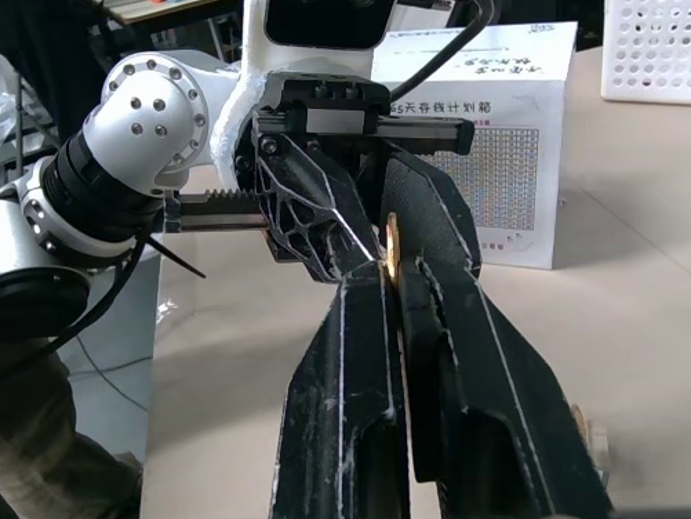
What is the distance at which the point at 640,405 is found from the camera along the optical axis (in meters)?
0.302

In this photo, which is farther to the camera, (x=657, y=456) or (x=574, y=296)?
(x=574, y=296)

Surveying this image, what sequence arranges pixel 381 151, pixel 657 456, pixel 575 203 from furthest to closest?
pixel 575 203
pixel 657 456
pixel 381 151

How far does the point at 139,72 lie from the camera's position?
24.8 centimetres

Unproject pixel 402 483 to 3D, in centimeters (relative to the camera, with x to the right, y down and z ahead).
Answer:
(0.7, 2.6, 6.3)

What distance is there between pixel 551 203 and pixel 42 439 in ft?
2.858

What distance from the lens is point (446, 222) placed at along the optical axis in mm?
128

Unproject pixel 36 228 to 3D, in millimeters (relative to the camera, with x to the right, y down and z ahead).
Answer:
(-168, -17, 291)

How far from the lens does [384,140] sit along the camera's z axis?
0.170m

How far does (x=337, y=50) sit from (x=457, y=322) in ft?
0.441

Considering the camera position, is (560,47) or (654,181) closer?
(560,47)

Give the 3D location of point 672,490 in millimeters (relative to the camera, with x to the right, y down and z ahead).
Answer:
(157, 111, 263)

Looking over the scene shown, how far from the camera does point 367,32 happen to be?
0.579 feet

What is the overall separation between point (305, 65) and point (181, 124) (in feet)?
0.302

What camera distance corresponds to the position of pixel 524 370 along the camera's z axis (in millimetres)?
66

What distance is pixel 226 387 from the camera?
359 mm

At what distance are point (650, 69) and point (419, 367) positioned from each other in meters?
0.608

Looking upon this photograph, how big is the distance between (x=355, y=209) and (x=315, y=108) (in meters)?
0.053

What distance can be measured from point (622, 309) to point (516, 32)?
218 mm

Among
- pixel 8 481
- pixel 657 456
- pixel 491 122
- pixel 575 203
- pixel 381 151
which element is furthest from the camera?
pixel 8 481

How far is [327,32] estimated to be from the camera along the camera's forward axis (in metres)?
0.173

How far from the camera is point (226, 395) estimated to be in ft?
1.159

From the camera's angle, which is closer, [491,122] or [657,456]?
[657,456]
